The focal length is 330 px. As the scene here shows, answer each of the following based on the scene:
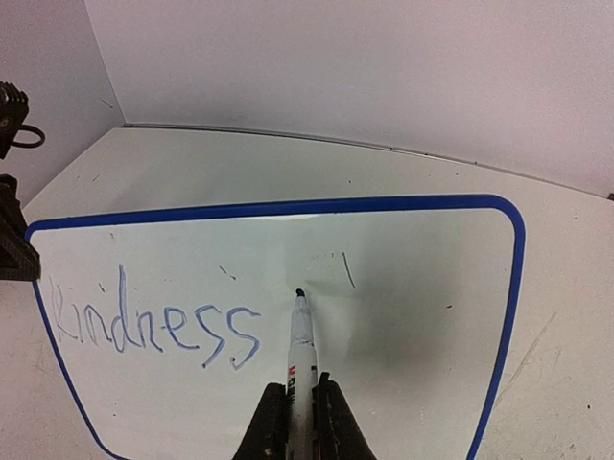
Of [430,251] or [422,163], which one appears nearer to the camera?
[430,251]

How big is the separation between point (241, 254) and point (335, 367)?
7.7 cm

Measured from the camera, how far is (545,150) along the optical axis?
432 millimetres

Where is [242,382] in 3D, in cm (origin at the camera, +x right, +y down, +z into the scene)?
(-3.2, 8.6, 17.1)

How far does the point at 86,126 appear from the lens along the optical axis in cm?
68.6

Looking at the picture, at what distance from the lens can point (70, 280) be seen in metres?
0.17

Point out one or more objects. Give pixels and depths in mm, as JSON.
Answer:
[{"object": "marker", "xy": [304, 335], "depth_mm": 120}]

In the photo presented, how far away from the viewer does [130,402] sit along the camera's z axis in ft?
0.61

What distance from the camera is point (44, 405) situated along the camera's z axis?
0.850 ft

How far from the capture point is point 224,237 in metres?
0.15

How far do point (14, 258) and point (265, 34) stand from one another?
50.1 centimetres

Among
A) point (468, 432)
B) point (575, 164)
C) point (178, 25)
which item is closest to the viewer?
point (468, 432)

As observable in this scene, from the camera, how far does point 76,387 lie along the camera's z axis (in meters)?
0.19

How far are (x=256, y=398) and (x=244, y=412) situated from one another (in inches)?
0.63

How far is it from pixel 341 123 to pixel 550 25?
0.39 metres

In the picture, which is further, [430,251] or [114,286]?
[114,286]

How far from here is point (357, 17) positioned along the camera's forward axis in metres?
0.42

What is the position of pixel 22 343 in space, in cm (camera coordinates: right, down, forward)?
(-37.1, 15.2, 31.7)
